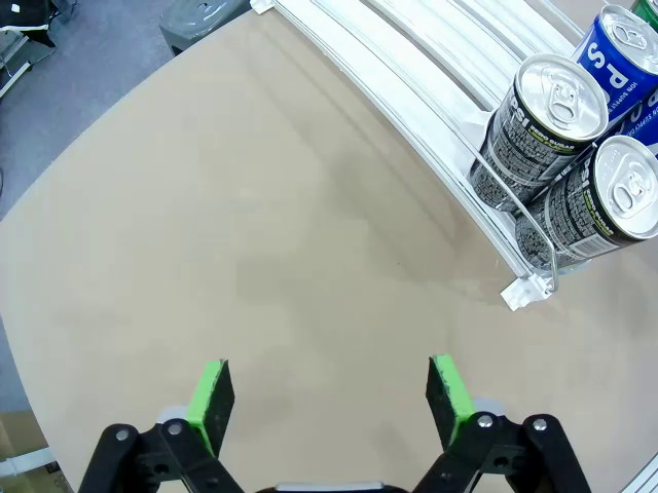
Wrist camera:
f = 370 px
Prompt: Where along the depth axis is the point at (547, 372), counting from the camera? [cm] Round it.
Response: About 24 cm

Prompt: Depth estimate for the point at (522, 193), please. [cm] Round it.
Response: About 21 cm

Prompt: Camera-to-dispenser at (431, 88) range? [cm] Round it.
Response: About 28 cm

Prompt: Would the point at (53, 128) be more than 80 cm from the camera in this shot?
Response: Yes

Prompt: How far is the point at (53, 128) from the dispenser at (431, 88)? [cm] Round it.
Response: About 195 cm

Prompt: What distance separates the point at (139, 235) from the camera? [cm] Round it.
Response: About 29 cm

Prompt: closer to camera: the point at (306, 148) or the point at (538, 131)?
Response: The point at (538, 131)

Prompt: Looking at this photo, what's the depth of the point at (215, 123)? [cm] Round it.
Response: About 30 cm

